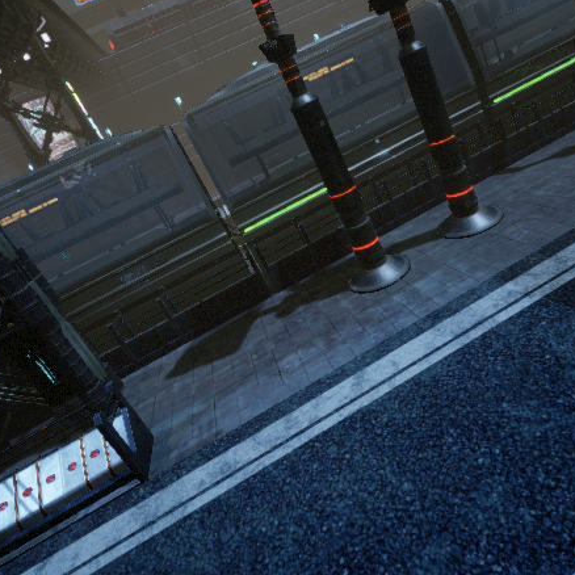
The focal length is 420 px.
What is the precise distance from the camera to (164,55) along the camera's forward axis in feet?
99.2

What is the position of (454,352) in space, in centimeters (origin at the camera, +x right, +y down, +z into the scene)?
(240, 90, 596)

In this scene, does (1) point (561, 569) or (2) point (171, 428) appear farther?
(2) point (171, 428)

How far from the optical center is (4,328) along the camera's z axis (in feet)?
27.4

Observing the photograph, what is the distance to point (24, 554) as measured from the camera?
6847 millimetres

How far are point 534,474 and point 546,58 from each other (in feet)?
41.4

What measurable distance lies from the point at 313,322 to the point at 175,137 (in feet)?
20.8

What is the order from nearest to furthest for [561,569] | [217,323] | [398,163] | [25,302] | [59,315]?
[561,569], [25,302], [59,315], [217,323], [398,163]

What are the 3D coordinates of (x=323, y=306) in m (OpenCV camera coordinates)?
(0.79, 0.36, 8.92)

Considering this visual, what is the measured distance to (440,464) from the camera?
469 cm

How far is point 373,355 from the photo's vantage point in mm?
6789

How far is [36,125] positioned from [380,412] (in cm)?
2007

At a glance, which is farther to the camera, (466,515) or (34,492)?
(34,492)

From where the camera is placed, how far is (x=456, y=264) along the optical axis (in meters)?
7.86

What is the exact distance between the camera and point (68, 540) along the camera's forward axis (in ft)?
21.8

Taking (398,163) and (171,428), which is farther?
(398,163)

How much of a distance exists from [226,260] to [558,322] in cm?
819

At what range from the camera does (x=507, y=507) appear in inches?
158

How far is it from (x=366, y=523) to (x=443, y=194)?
845 cm

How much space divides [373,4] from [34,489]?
10030 mm

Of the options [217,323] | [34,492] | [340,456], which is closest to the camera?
[340,456]

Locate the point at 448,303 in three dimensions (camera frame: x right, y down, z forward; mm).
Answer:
(2727, 256, 6960)

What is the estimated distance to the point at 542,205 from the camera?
8180mm
